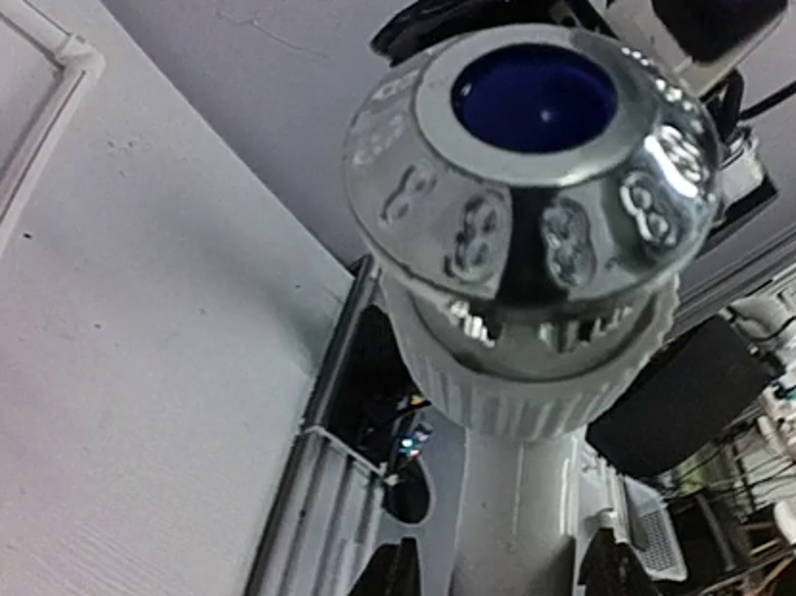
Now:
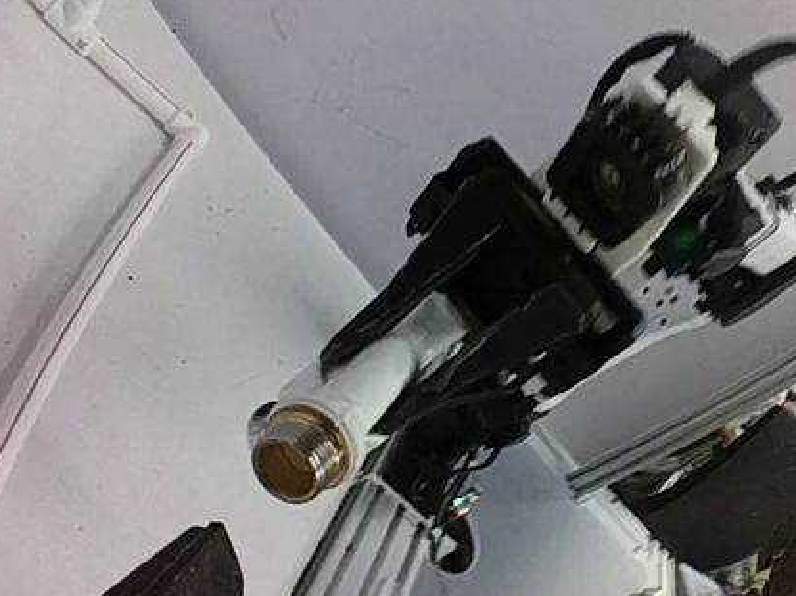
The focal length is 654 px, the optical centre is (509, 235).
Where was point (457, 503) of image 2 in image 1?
[407, 444]
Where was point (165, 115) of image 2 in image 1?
[55, 43]
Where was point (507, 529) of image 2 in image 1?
[458, 464]
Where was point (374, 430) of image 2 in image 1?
moved
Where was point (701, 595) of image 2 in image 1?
[643, 504]
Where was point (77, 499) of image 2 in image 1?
[0, 510]
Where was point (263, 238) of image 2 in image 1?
[172, 171]
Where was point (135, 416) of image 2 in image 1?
[50, 399]
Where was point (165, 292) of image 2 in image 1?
[69, 246]
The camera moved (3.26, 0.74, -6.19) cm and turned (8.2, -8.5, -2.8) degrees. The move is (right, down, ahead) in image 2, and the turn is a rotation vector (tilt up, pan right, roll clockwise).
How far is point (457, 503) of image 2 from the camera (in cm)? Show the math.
In image 1: (407, 444)
Lens distortion: too large to triangulate
Depth by eye: about 67.0 cm
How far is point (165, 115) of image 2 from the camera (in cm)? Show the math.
In image 1: (55, 43)
Lens distortion: too large to triangulate
Depth by eye: about 63.3 cm
